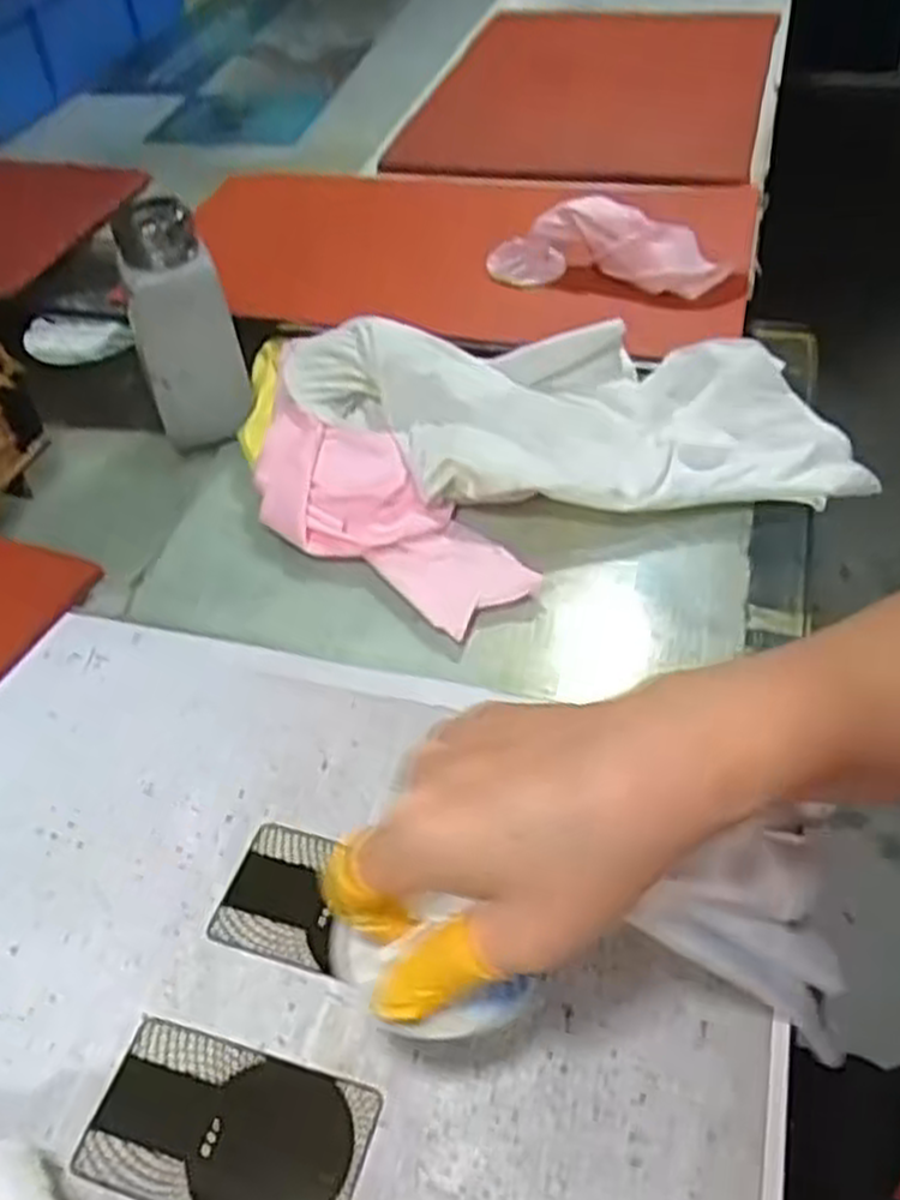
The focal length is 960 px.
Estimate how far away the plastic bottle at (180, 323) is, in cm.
52.2
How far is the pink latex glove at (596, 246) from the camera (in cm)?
58.6
